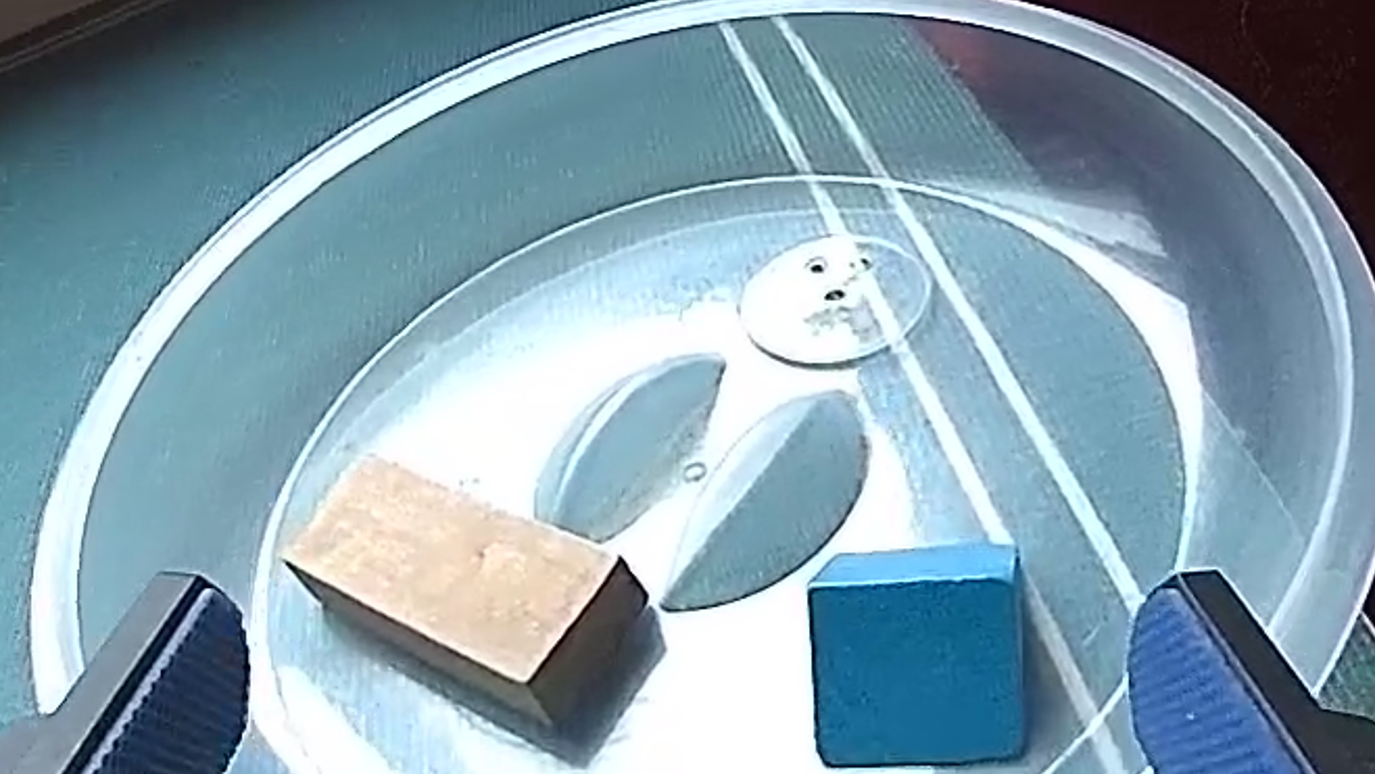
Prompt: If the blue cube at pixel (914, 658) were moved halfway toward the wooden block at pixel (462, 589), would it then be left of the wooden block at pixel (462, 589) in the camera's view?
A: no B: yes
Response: A

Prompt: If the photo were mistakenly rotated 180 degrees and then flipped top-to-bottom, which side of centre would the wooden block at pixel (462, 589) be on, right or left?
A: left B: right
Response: B

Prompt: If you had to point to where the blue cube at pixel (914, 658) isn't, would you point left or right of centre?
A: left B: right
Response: A

